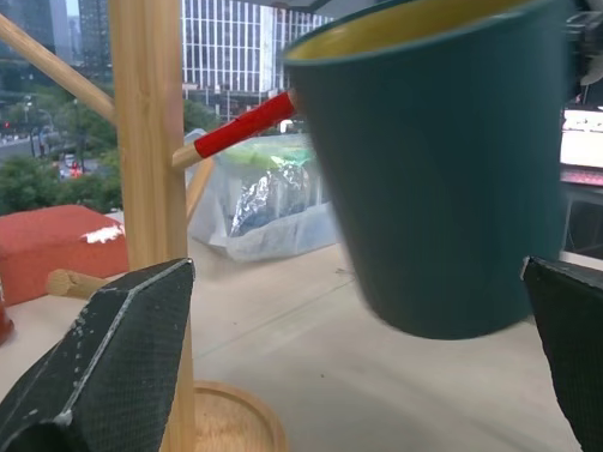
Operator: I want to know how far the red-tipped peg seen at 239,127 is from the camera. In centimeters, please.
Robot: Relative to the camera, the red-tipped peg seen at 239,127 sits at a depth of 18.8 centimeters.
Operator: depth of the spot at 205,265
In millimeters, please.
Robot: In this image, the depth of the spot at 205,265 is roughly 531 millimeters.
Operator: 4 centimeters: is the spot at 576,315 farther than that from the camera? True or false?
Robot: true
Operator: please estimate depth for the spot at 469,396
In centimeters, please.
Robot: From where the picture was taken, the spot at 469,396 is about 32.1 centimeters away.
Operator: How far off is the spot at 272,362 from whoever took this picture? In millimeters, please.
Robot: Relative to the camera, the spot at 272,362 sits at a depth of 357 millimeters.
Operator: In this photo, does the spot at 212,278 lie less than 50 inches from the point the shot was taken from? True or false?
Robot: true
